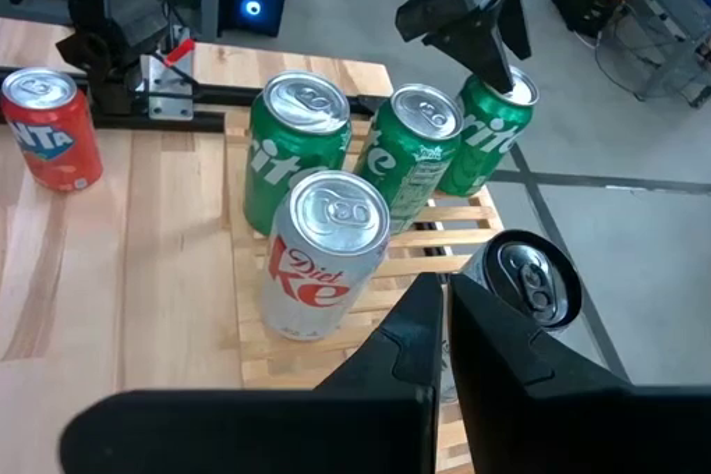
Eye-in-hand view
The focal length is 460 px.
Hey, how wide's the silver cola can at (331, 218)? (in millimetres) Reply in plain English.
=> Something like 58 mm.
